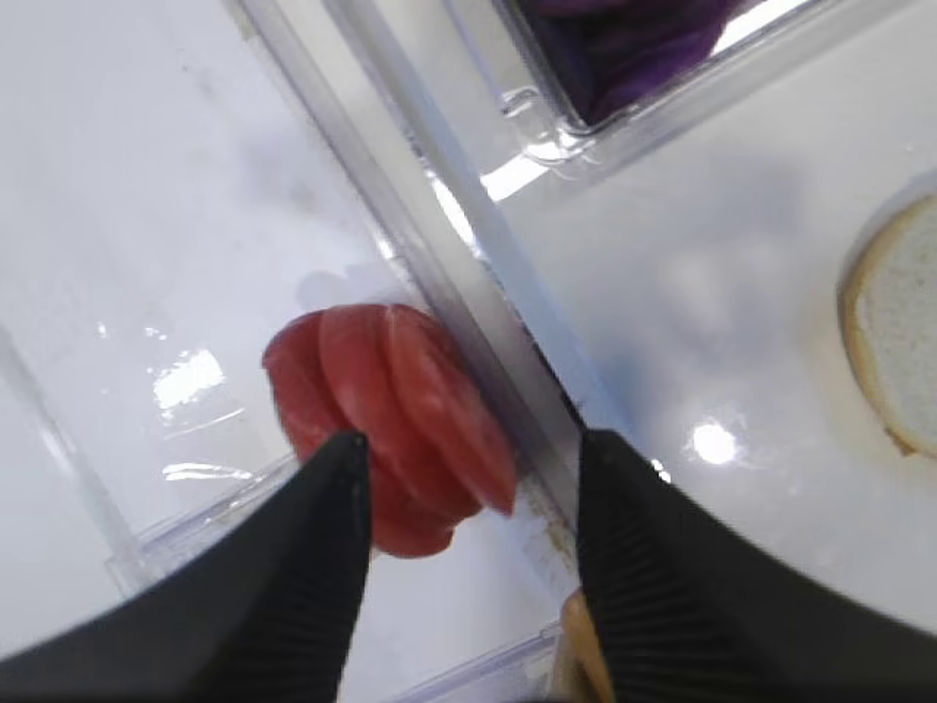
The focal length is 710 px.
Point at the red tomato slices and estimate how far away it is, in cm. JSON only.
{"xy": [388, 416], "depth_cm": 20.7}
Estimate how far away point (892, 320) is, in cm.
22.3
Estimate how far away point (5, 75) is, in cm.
27.5
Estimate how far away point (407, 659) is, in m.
0.28
